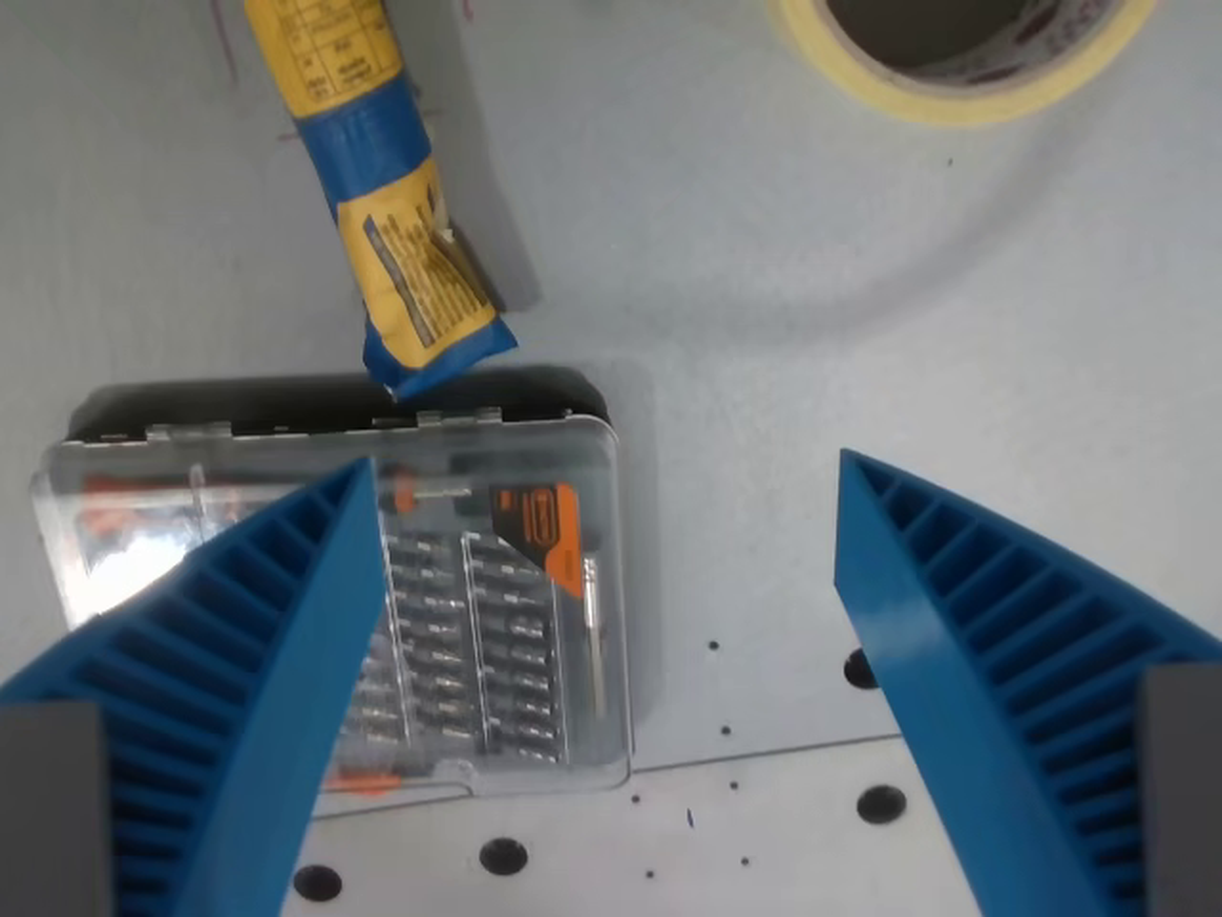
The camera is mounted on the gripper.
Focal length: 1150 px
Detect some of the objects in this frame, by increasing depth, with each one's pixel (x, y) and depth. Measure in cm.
1. yellow masking tape roll: [1053, 48]; 27.9 cm
2. blue and yellow packet: [337, 65]; 28.0 cm
3. silver screwdriver bit: [411, 543]; 35.2 cm
4. silver screwdriver bit: [506, 570]; 35.3 cm
5. silver screwdriver bit: [411, 574]; 35.7 cm
6. silver screwdriver bit: [482, 593]; 35.8 cm
7. silver screwdriver bit: [440, 604]; 36.0 cm
8. silver screwdriver bit: [520, 625]; 36.1 cm
9. silver screwdriver bit: [432, 629]; 36.4 cm
10. silver screwdriver bit: [497, 652]; 36.6 cm
11. clear plastic screwdriver case: [495, 661]; 36.8 cm
12. silver screwdriver bit: [415, 652]; 36.8 cm
13. silver screwdriver bit: [526, 681]; 37.0 cm
14. silver screwdriver bit: [447, 684]; 37.2 cm
15. silver screwdriver bit: [501, 705]; 37.4 cm
16. silver screwdriver bit: [451, 709]; 37.6 cm
17. silver screwdriver bit: [522, 730]; 37.7 cm

